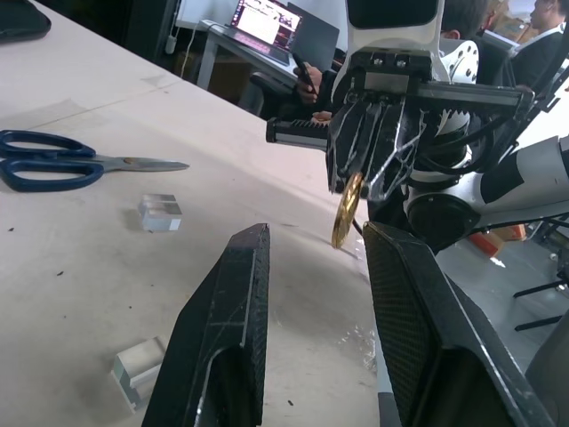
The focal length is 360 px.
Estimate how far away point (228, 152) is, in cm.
47.7
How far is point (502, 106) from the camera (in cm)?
15.1
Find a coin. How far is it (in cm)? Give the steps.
Position in the image: (346, 209)
Edge pixels: (335, 248), (358, 173)
Apparent size = sqrt((358 - 335)^2 + (248 - 173)^2) = 78 px
Actual size ≈ 2.4 cm
Distance from the camera = focal length * actual size / apparent size = 360 * 2.4 / 78 = 11.1 cm
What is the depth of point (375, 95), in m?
0.16
